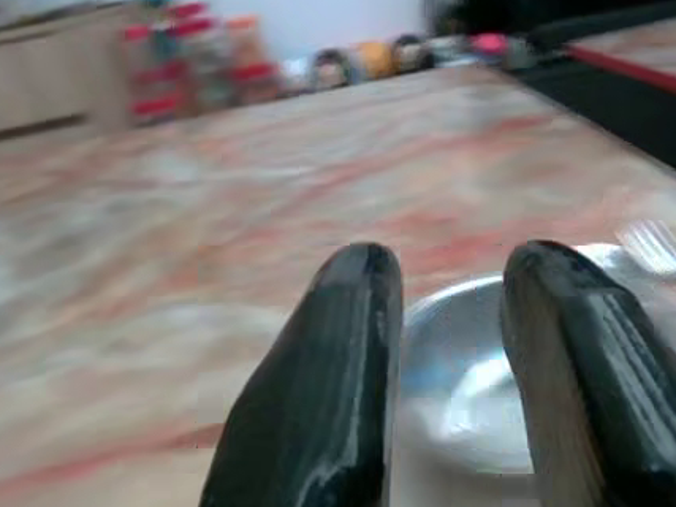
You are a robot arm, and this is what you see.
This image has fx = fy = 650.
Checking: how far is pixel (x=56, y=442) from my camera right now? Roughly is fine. 13in
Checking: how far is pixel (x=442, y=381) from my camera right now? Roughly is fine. 11in
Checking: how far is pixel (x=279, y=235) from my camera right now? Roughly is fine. 20in
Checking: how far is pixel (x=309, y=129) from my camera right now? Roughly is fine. 32in
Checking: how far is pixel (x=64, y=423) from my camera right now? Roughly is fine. 14in
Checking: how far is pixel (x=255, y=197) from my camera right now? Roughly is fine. 24in
